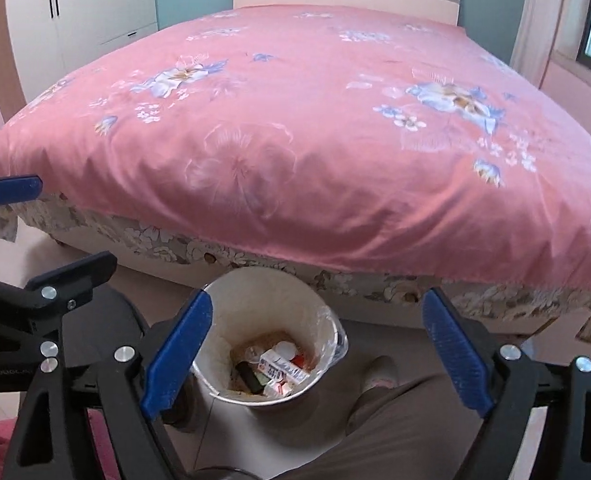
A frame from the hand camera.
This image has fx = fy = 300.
(1) Do you have the bin in sight?
Solution: yes
(2) what depth is the spot at [165, 259] at
(in centimeters) Digits only.
Solution: 54.8
(3) Which is nearer to us in this shot, the spot at [437, 270] or the spot at [266, 300]?
Solution: spot at [437, 270]
